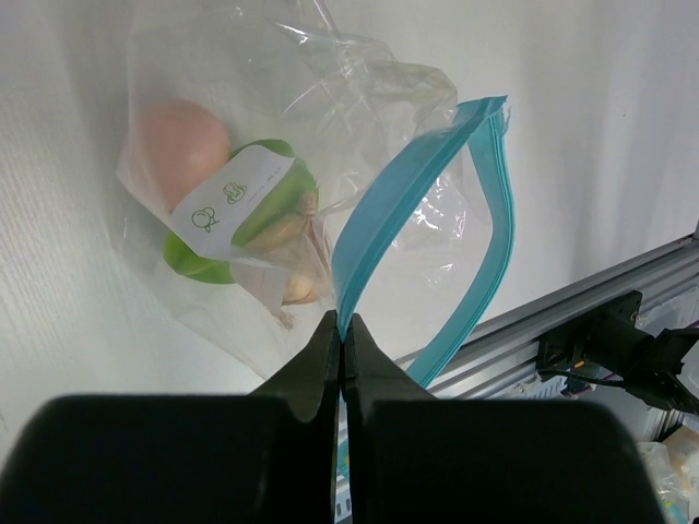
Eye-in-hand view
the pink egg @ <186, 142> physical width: 5.1 cm.
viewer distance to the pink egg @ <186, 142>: 22.1 cm.
